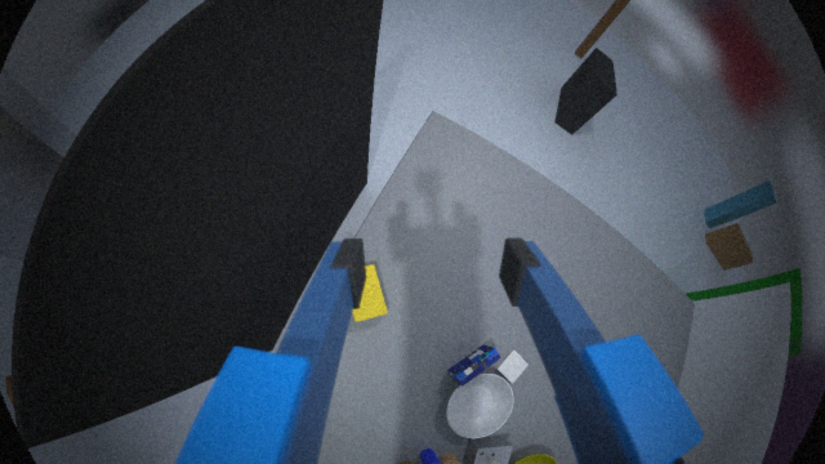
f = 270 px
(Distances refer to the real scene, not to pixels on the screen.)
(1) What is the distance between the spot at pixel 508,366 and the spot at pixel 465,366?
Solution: Approximately 109 mm
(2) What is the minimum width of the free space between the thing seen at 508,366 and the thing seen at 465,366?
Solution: Approximately 34 mm
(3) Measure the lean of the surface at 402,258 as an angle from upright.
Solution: Approximately 90 deg
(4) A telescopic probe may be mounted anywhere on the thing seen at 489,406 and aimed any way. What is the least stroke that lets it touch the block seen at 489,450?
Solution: Approximately 16 mm
